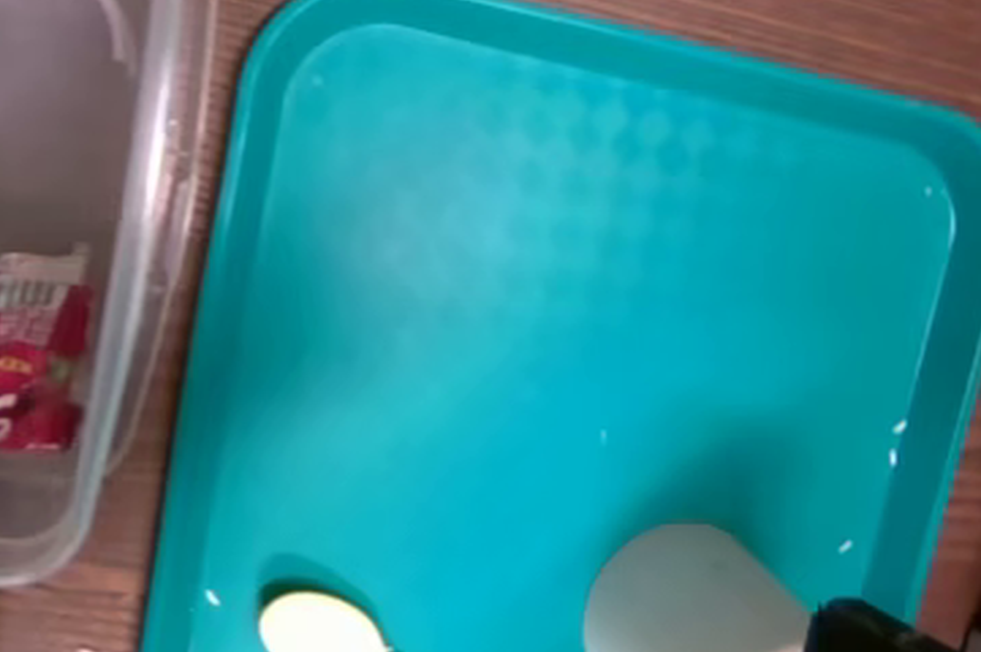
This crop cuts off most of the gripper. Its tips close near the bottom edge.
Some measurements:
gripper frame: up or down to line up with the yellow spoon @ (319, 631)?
Down.
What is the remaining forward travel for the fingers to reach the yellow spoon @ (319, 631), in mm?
168 mm.
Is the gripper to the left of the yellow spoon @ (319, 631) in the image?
No.
